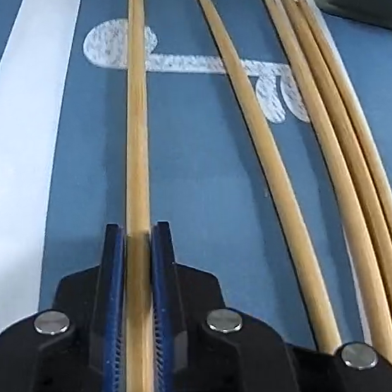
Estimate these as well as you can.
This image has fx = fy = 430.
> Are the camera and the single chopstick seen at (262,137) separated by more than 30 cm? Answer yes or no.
No.
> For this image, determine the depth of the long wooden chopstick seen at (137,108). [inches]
6
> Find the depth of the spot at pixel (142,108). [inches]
6
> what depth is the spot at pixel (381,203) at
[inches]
6
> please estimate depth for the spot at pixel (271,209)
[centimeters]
15
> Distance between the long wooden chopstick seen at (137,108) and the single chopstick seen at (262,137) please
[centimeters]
5
